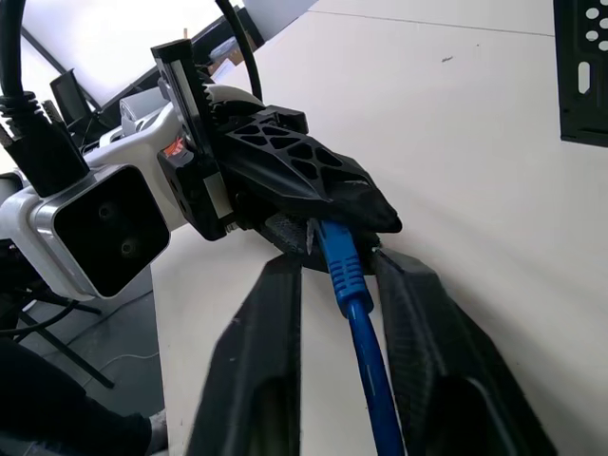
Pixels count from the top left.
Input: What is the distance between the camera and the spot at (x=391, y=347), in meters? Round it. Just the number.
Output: 0.08
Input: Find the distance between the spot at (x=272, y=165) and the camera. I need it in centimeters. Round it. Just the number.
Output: 13
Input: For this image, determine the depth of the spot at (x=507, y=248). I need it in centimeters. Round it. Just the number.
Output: 19
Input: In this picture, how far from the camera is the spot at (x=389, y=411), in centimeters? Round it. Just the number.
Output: 7
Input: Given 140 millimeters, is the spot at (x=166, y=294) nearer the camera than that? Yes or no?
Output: No.
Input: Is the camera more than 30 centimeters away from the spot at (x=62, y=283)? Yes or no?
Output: No.
